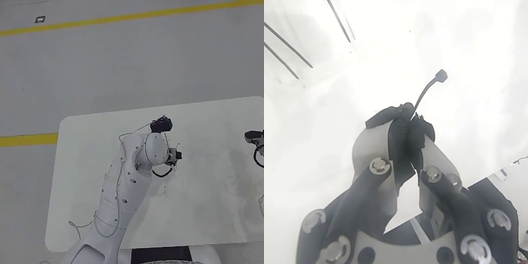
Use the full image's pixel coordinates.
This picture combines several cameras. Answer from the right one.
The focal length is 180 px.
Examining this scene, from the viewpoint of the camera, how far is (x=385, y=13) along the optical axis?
199 mm

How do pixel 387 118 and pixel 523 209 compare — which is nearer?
pixel 387 118

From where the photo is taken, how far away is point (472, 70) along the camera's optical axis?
0.27m

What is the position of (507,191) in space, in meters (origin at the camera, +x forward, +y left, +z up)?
(1.868, -1.196, -0.625)

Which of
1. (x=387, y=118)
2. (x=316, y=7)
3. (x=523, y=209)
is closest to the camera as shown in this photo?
(x=387, y=118)

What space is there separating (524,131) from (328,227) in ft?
1.44

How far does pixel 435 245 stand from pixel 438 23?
23.9 cm

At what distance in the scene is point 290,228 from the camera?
0.943ft

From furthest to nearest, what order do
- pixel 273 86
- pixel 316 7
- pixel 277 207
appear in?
pixel 277 207, pixel 273 86, pixel 316 7

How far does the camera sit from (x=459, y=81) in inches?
10.57

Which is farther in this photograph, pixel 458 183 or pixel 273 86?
pixel 273 86

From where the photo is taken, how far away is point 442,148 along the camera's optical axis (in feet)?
1.05

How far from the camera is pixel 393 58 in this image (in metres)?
0.22

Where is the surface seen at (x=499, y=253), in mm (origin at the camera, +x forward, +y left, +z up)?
(63, -37, -43)

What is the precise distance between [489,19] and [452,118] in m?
0.15

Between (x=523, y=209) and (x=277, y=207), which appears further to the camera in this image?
(x=523, y=209)

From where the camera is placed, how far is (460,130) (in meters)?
0.32

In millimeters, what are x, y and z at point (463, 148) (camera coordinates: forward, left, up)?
(338, -130, -30)

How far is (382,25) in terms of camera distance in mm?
204

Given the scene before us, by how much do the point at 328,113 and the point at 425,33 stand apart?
15.5cm

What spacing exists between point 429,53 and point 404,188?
8.97 inches

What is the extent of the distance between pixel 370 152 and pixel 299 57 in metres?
0.15

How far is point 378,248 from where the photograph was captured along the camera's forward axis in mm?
64
